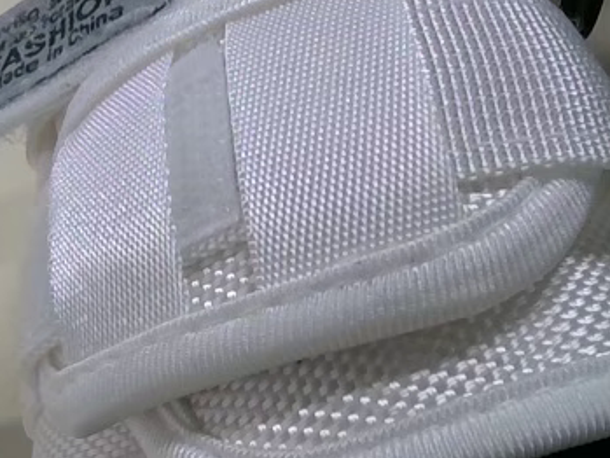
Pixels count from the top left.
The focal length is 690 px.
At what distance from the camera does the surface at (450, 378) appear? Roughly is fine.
Roughly 6 cm from the viewpoint.
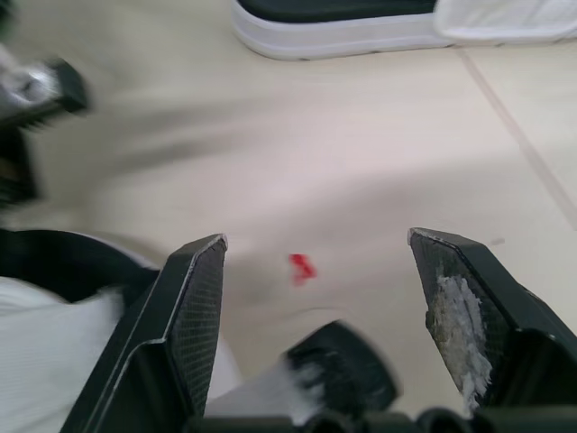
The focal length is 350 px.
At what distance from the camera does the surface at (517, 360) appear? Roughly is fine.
Roughly 6 cm from the viewpoint.
